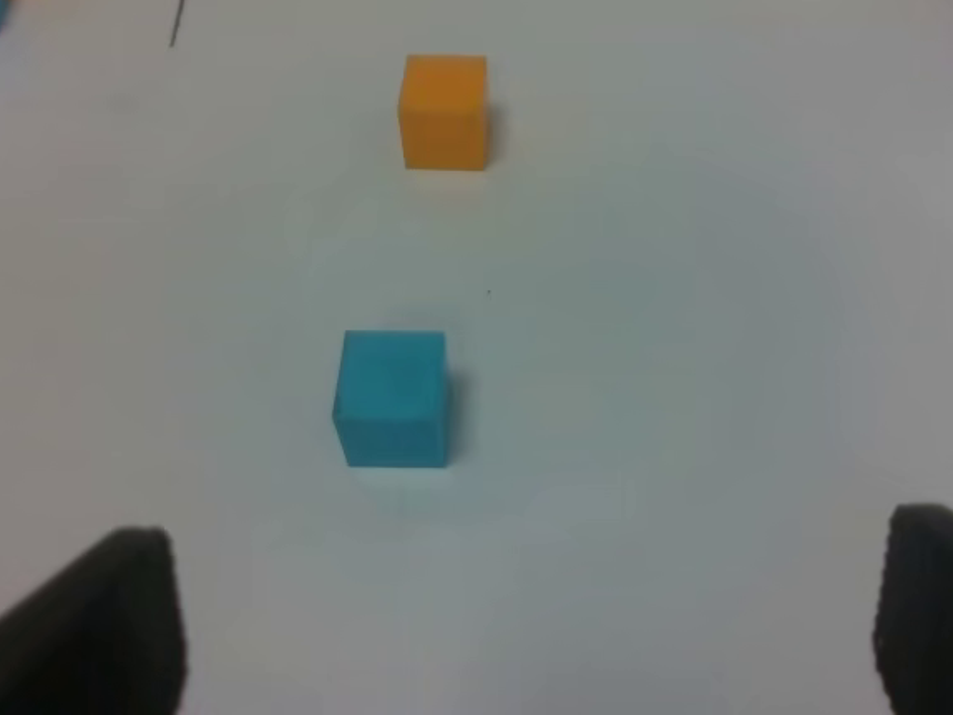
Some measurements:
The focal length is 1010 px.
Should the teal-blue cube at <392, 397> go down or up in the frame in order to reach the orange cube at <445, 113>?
up
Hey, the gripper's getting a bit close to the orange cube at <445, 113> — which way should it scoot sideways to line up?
left
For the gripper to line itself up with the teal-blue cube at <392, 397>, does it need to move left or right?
left
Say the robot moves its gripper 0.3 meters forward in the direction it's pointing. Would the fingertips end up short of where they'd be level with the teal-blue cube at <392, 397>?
no
